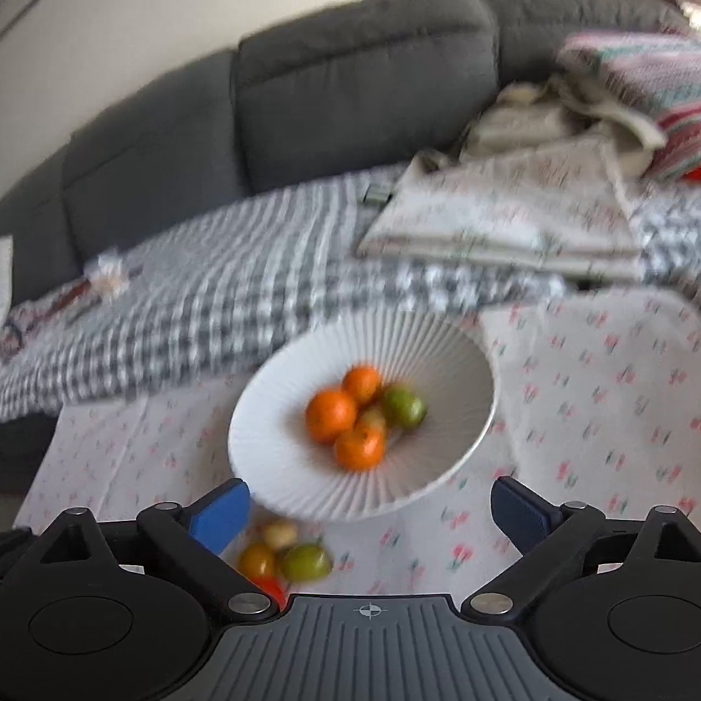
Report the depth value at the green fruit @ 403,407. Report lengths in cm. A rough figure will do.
30 centimeters
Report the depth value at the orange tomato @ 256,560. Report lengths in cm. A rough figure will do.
26 centimeters
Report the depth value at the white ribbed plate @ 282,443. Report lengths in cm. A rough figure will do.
33 centimeters
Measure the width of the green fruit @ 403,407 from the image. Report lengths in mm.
38 millimeters
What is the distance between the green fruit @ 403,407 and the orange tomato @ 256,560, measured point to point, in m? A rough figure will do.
0.15 meters
